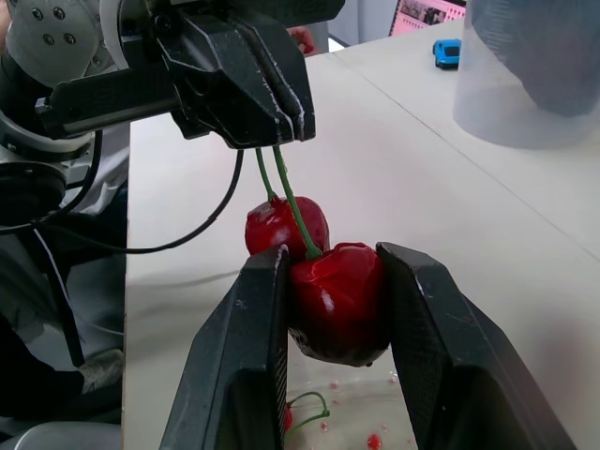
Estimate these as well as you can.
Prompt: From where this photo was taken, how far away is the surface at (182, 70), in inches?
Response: Approx. 3.9 inches.

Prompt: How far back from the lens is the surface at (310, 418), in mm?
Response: Approx. 237 millimetres.

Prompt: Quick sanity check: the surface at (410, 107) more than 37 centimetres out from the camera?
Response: Yes.

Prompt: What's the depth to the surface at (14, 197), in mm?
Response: Approx. 252 millimetres.

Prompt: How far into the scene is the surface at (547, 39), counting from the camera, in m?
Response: Approx. 0.348 metres.

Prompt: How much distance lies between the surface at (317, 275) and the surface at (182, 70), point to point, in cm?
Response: Approx. 6.5 centimetres.

